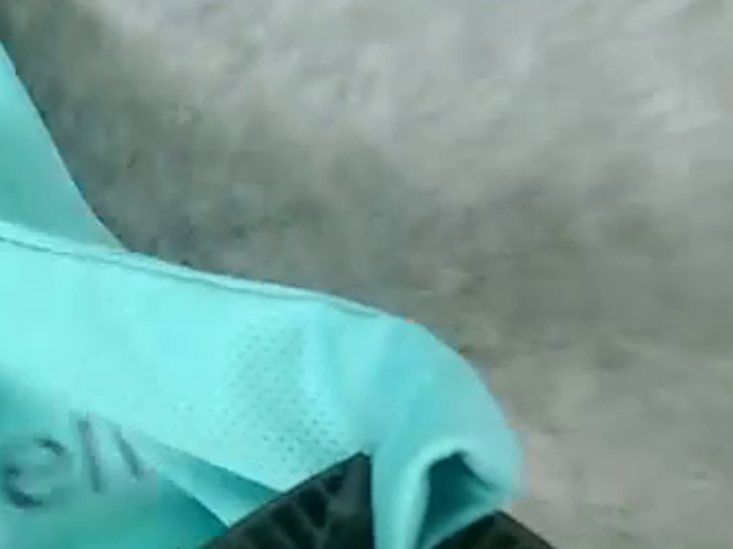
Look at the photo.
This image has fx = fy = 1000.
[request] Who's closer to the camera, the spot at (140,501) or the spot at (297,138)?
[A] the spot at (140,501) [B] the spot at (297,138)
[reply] A
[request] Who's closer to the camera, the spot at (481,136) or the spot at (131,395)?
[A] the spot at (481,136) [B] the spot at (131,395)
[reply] B
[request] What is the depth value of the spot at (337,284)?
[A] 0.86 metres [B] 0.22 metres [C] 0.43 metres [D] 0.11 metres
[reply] B
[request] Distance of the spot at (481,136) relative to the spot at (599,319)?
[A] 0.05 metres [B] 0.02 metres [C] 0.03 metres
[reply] A
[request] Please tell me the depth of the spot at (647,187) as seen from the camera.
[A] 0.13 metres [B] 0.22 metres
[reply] B
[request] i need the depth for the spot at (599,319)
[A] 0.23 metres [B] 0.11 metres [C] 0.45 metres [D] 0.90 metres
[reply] A
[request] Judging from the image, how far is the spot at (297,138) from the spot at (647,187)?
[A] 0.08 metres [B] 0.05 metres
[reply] A
